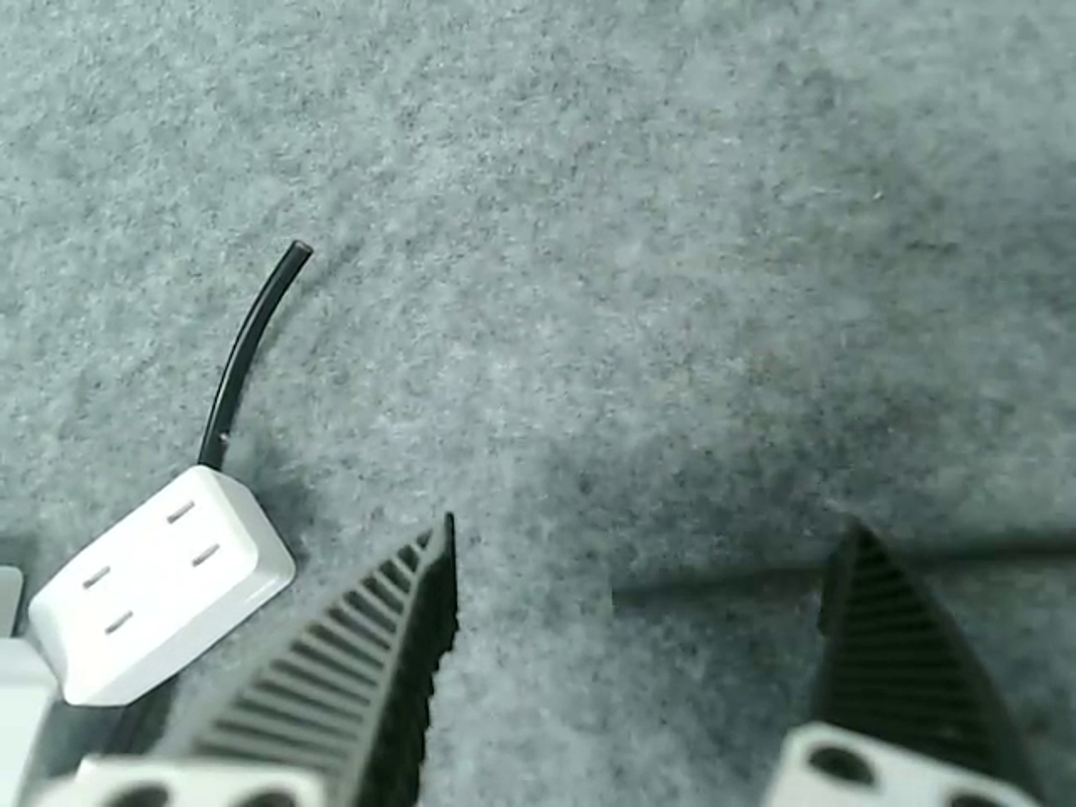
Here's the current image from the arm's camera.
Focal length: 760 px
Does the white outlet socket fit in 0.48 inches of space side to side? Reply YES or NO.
NO
